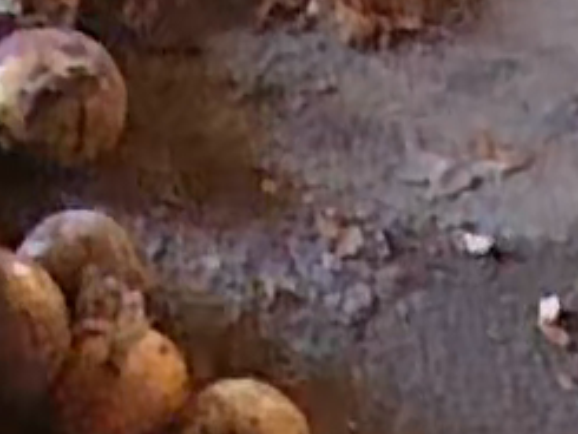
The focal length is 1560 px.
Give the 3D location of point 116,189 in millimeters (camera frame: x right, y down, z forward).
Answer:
(-111, -18, 1005)

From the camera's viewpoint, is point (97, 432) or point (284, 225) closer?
point (97, 432)

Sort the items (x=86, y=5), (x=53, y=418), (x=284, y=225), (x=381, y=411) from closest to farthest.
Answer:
(x=53, y=418) → (x=381, y=411) → (x=284, y=225) → (x=86, y=5)

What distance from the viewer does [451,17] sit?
1.204m

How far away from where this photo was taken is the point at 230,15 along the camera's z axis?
1.172 meters

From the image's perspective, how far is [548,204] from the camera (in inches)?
41.44

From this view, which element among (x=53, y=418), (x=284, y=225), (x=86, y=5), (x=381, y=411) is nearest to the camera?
(x=53, y=418)

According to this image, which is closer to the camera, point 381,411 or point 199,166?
point 381,411

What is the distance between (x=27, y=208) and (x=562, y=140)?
0.380 m

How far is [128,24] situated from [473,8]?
10.41 inches

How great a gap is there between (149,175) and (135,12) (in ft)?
0.642

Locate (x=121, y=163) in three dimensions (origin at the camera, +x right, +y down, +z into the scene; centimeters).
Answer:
(-10.8, -3.4, 100.4)

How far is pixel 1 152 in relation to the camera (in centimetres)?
99.8

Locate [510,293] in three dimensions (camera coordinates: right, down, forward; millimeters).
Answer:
(138, 48, 988)

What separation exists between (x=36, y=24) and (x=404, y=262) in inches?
11.99

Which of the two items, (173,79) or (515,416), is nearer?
(515,416)

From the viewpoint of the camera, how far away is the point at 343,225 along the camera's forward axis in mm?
1012

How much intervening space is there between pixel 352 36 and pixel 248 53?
77mm

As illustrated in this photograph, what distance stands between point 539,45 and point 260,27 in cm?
20.6

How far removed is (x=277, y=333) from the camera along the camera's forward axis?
37.57 inches

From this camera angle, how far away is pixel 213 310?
0.957m

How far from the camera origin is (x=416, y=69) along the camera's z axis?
1144 mm

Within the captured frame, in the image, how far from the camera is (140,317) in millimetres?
879
